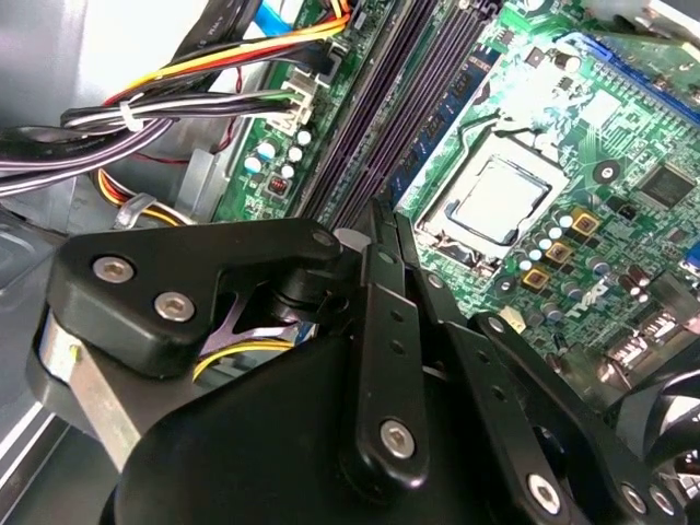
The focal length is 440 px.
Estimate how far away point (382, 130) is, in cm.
19.2
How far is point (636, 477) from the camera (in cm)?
8.7
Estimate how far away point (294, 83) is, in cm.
16.9
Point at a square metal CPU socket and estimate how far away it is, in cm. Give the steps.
Position in the image: (497, 194)
Endpoints: (458, 242), (533, 149)
Size in pixels = √((533 - 458)² + (242 - 149)²) = 119 px
Physical size ≈ 5.5 cm
Depth = focal length × physical size / size in pixels = 440 × 5.5 / 119 = 20.3 cm
